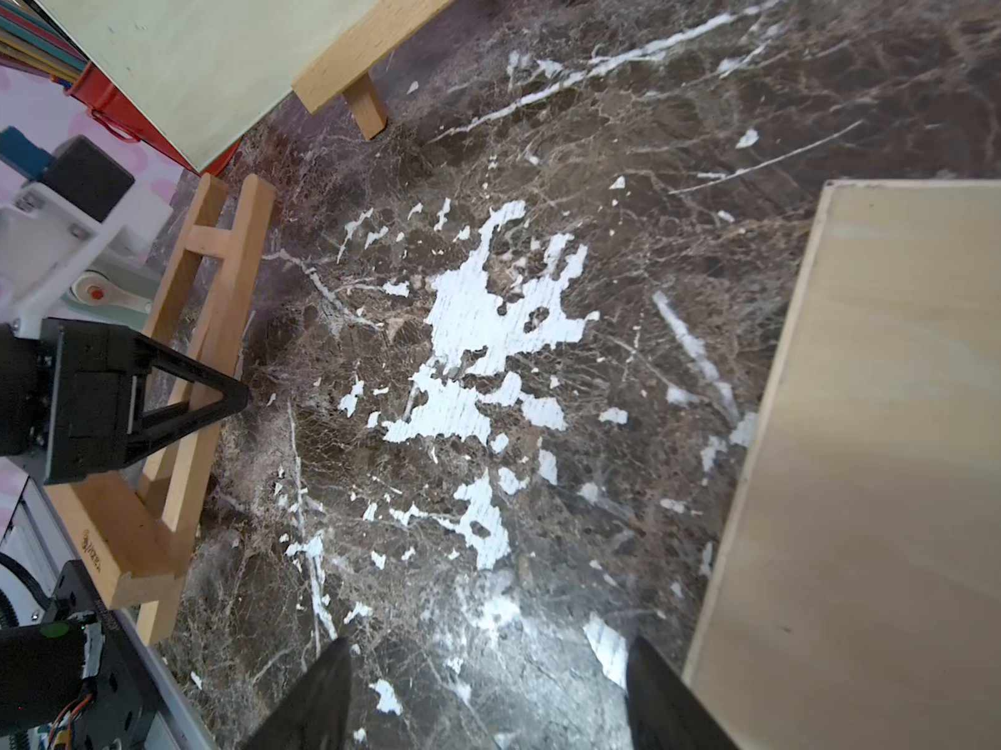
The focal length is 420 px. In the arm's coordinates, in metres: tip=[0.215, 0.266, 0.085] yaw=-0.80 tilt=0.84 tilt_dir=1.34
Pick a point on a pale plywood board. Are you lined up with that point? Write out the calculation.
Pale plywood board: pixel (895, 623)
Where the gripper would land, going straight down: (596, 557)
Gap right in the picture ≈ 0.085 m
Gap up in the picture ≈ -0.007 m
Picture right, in the arm's axes = (cos(yaw), sin(yaw)) = (cos(-0.80), sin(-0.80)) = (0.697, -0.717)
Picture up, in the arm's axes = (-sin(yaw), cos(yaw)) = (0.717, 0.697)
Move = gap right * picture right + gap up * picture up = 0.085 * (0.697, -0.717) + (-0.007) * (0.717, 0.697) = (0.054, -0.066) m
New position = tip + move = (0.215, 0.266) + (0.054, -0.066) = (0.269, 0.200) m
Distance to move = sqrt(0.054^2 + (-0.066)^2) = 0.085 m
Lined up (within 0.02 m)? 0.085 >= 0.02, so no
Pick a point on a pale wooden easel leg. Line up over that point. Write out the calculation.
Pale wooden easel leg: pixel (361, 95)
Where the gripper would land, going straight down: (596, 557)
Gap right in the picture ≈ -0.148 m
Gap up in the picture ≈ 0.269 m
Picture right, in the arm's axes = (cos(yaw), sin(yaw)) = (cos(-0.80), sin(-0.80)) = (0.697, -0.717)
Picture up, in the arm's axes = (-sin(yaw), cos(yaw)) = (0.717, 0.697)
Move = gap right * picture right + gap up * picture up = -0.148 * (0.697, -0.717) + 0.269 * (0.717, 0.697) = (0.090, 0.294) m
New position = tip + move = (0.215, 0.266) + (0.090, 0.294) = (0.305, 0.560) m
Distance to move = sqrt(0.090^2 + 0.294^2) = 0.307 m
Lined up before the move (within 0.02 m)? 0.307 >= 0.02, so no
